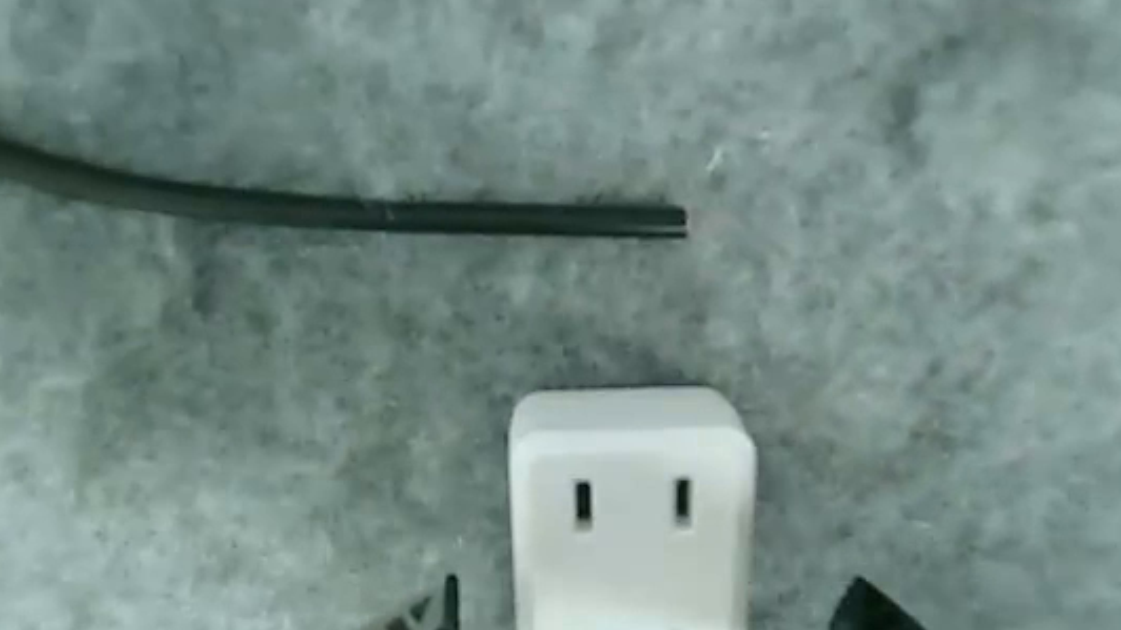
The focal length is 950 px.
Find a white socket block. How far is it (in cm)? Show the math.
Position in the image: (631, 479)
Endpoints: (515, 586), (746, 586)
Apparent size = 746 - 515 = 231 px
Physical size ≈ 2.9 cm
Depth = focal length × physical size / apparent size = 950 × 2.9 / 231 = 11.9 cm
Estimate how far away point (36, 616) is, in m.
0.14
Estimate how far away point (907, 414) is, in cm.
13.1
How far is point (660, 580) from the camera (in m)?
0.12
